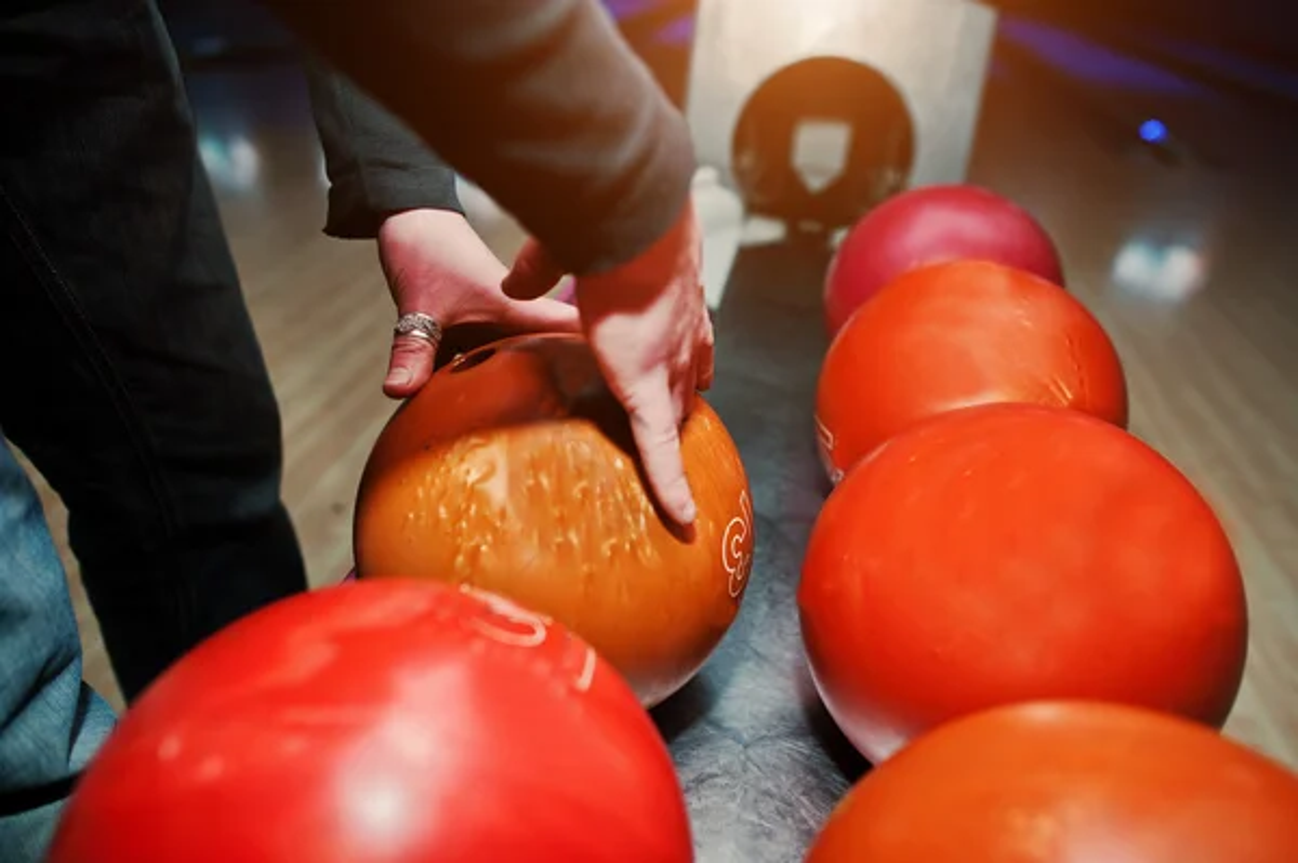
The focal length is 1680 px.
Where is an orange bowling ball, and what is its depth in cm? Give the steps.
Position in the image: (1015, 578)
Edge pixels: (799, 587), (1236, 569)
Apparent size = √((1236 - 799)² + (587 - 569)²) = 437 px
True size ≈ 21.6 cm
Depth = focal length · true size / apparent size = 1680 · 21.6 / 437 = 83.0 cm
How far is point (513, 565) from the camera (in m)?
0.837
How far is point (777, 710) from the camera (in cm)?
97.6
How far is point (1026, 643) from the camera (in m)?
0.806
